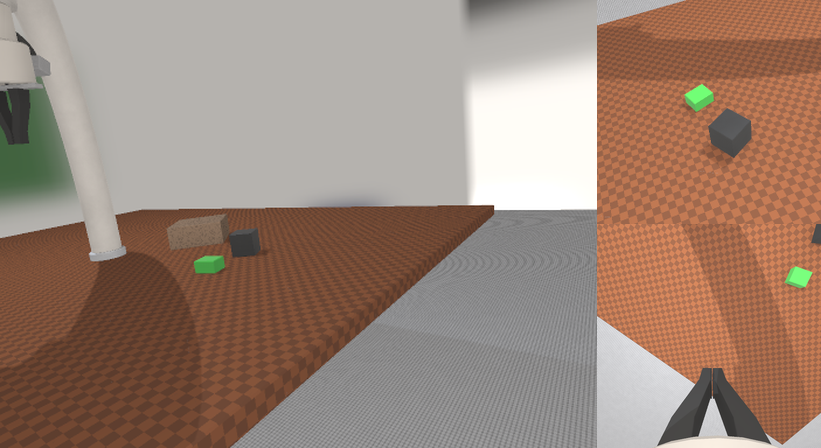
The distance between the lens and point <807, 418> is 44.2 centimetres.
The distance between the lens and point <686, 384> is 130.3 centimetres.
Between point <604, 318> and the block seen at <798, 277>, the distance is 58.7 centimetres.
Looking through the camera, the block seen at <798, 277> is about 32.7 centimetres away.
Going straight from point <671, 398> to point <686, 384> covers 23.8 centimetres.
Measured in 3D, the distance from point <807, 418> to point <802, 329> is 31.9 centimetres.
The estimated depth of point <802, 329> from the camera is 37.9 centimetres.
